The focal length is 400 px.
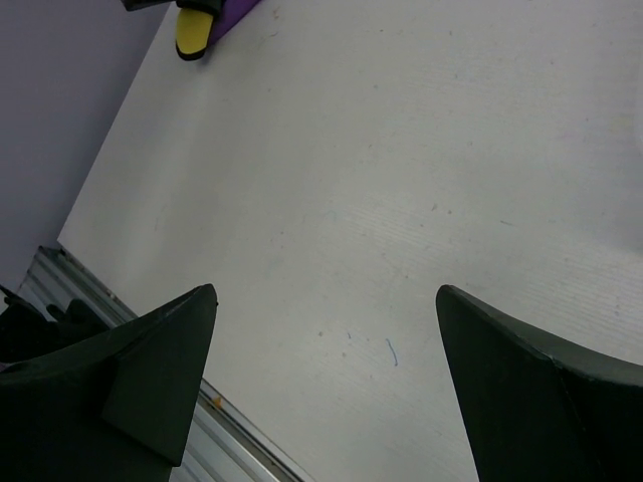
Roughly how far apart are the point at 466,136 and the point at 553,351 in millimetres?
309

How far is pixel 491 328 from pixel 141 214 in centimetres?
59.3

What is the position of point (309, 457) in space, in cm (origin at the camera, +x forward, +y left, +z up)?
(35.6, 1.8, -19.1)

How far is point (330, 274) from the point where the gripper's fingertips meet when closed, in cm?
24.5

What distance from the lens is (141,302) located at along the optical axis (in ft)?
1.770

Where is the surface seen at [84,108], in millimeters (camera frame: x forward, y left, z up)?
(702, 440, 249)

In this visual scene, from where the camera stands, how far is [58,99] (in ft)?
2.194

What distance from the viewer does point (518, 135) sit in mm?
333

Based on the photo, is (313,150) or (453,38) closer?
(453,38)

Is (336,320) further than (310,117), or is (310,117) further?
(310,117)

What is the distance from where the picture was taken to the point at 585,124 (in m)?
0.308

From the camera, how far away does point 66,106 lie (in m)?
0.681

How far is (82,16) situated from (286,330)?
2.142 feet

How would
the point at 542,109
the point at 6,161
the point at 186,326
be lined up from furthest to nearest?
the point at 6,161 → the point at 542,109 → the point at 186,326

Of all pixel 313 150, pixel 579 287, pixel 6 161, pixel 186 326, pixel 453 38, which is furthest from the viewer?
pixel 6 161

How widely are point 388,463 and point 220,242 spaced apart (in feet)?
1.007

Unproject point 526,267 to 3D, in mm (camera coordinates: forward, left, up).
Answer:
(304, -153, -16)

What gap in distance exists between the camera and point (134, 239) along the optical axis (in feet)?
1.921

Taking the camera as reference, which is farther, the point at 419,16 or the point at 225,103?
the point at 225,103

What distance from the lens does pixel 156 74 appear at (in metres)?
0.678

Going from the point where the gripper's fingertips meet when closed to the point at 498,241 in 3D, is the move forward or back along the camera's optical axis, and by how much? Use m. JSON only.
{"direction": "forward", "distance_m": 0.170}

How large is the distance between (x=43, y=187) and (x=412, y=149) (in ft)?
2.188

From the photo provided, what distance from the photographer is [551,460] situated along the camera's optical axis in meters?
0.074

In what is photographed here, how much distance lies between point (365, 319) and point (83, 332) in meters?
0.405

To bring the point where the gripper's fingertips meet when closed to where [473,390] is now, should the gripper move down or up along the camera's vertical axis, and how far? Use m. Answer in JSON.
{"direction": "down", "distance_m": 0.023}

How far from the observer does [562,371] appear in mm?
71

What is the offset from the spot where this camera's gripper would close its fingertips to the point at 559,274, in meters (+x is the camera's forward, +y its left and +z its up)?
(0.142, -0.172, -0.002)
